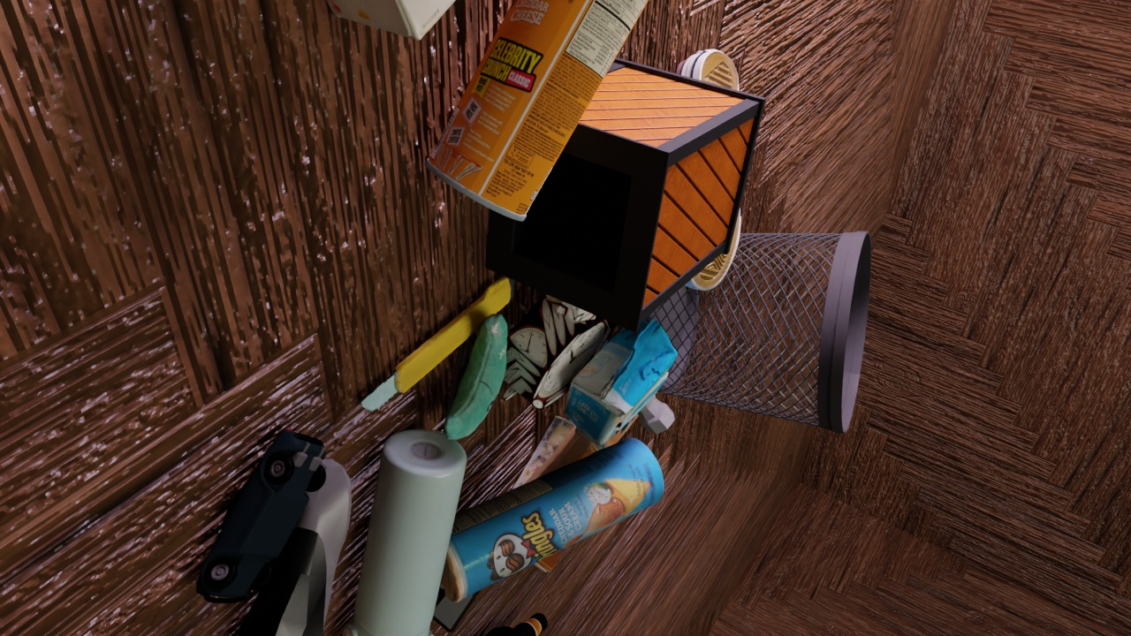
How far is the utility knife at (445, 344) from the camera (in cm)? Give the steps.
Edges: (365, 409), (511, 284)
Physical size across the view ~ 14.9 cm
Size in pixels = sqrt((511 - 365)**2 + (409 - 284)**2) = 192 px
Focal length ~ 810 px
Distance = focal length * physical size / size in pixels = 810 * 14.9 / 192 = 62.9 cm
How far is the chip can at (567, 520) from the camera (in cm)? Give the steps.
Edges: (443, 572), (660, 466)
Physical size across the view ~ 22.7 cm
Size in pixels = sqrt((660 - 443)**2 + (572 - 466)**2) = 242 px
Distance = focal length * physical size / size in pixels = 810 * 22.7 / 242 = 76.0 cm
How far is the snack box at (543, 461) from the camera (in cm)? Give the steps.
Edges: (584, 436), (539, 569)
Physical size across the view ~ 16.0 cm
Size in pixels = sqrt((584 - 539)**2 + (569 - 436)**2) = 140 px
Distance = focal length * physical size / size in pixels = 810 * 16.0 / 140 = 92.6 cm
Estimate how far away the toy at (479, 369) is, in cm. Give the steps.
Edges: (501, 314), (454, 440)
Physical size across the view ~ 10.8 cm
Size in pixels = sqrt((501 - 454)**2 + (440 - 314)**2) = 134 px
Distance = focal length * physical size / size in pixels = 810 * 10.8 / 134 = 65.3 cm
